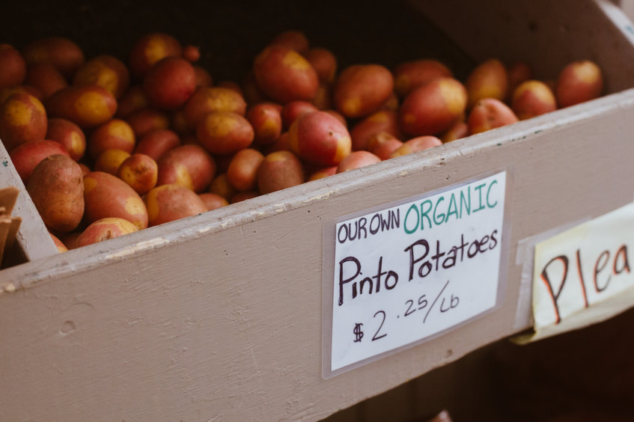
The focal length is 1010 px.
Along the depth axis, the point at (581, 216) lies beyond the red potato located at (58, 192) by 19.2 cm.
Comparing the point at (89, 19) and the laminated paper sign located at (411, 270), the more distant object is the point at (89, 19).
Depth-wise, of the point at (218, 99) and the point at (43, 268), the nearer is the point at (43, 268).
